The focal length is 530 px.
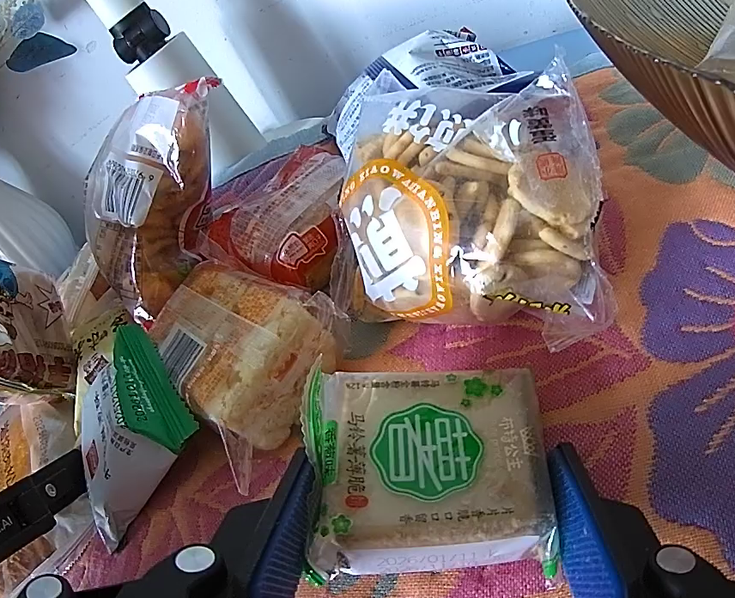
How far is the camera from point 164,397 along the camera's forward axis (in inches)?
6.42

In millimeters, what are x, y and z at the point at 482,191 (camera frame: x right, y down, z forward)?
(29, -28, 131)

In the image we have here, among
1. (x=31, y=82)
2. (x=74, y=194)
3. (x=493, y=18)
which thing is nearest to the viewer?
(x=493, y=18)

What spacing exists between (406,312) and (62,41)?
1.248ft

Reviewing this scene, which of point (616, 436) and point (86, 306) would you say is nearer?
point (616, 436)

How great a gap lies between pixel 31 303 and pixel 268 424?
13.1 centimetres

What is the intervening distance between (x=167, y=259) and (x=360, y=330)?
0.097 metres

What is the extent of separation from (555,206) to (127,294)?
0.589 feet

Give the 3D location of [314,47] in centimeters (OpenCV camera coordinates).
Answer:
(-3.9, -17.1, 33.2)

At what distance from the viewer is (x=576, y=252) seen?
122 millimetres

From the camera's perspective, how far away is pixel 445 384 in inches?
4.64

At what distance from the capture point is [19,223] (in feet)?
1.289

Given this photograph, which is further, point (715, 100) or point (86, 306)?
point (86, 306)

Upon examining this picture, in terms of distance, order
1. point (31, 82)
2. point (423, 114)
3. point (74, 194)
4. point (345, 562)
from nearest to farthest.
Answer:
point (345, 562), point (423, 114), point (31, 82), point (74, 194)

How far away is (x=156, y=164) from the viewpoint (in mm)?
204

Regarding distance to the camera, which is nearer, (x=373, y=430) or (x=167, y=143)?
(x=373, y=430)

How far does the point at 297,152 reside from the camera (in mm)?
239

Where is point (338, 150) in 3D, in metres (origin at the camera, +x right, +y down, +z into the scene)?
(-0.013, -0.064, 0.223)

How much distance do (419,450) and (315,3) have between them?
1.001 ft

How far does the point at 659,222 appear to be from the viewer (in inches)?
5.72

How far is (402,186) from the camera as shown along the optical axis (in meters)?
0.138

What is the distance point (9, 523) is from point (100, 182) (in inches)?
5.95

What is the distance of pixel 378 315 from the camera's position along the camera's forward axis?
0.525 feet
